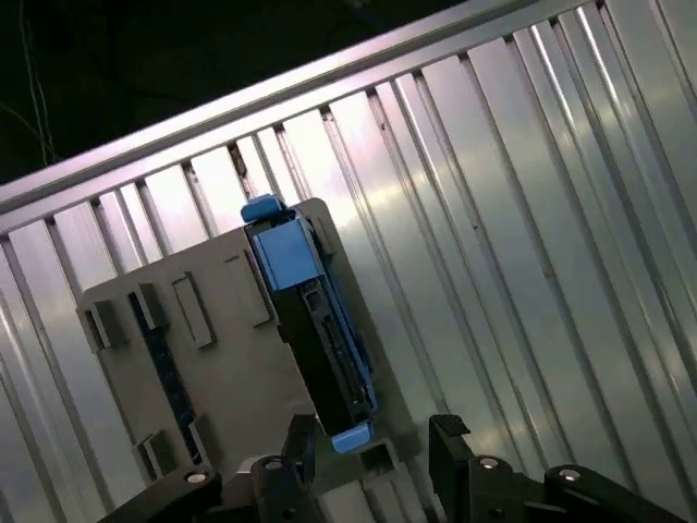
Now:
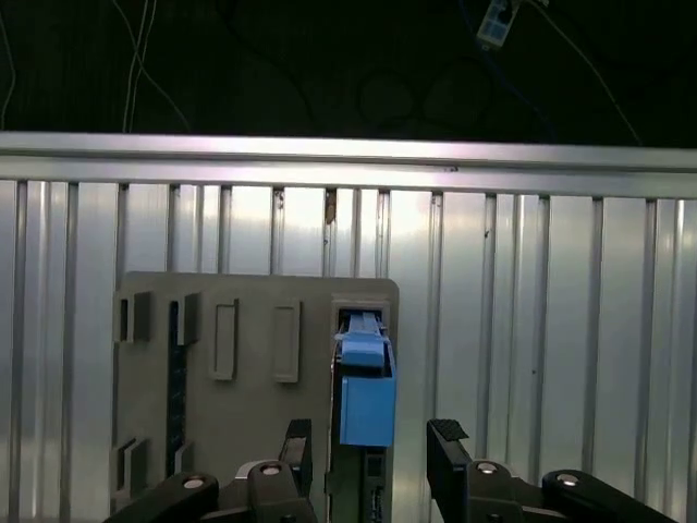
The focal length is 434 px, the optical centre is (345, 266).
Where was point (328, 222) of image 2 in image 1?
[242, 175]
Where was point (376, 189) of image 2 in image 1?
[270, 127]
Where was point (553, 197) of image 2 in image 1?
[424, 69]
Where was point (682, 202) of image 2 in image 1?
[534, 27]
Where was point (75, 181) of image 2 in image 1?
[4, 233]
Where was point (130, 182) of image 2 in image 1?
[53, 214]
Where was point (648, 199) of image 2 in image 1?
[505, 37]
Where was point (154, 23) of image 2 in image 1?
[47, 107]
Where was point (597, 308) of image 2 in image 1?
[504, 149]
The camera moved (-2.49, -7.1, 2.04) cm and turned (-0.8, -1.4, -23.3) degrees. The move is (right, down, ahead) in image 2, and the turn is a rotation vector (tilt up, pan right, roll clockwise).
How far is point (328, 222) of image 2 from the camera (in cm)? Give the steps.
Match in image 1: (242, 175)
Lens distortion: small
Without the rotation = (242, 175) rotated by (0.8, 1.4, 23.3) degrees = (298, 138)
Disparity in y = 138 - 222 = -84 px
Pixels from centre = 138 - 266 = -128 px
Depth = (focal length * move down - pixels from centre * move ahead) / disparity = (434 * (-7.1) - (-128) * 2.04) / (-84) = (-3081.4 - (-261.12)) / (-84) = -2820.28 / (-84) = 33.6 cm
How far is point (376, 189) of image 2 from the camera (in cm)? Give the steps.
Match in image 1: (270, 127)
Lens distortion: small
Without the rotation = (270, 127) rotated by (0.8, 1.4, 23.3) degrees = (343, 104)
Disparity in y = 104 - 189 = -85 px
Pixels from centre = 104 - 266 = -162 px
Depth = (focal length * move down - pixels from centre * move ahead) / disparity = (434 * (-7.1) - (-162) * 2.04) / (-85) = (-3081.4 - (-330.48)) / (-85) = -2750.92 / (-85) = 32.4 cm
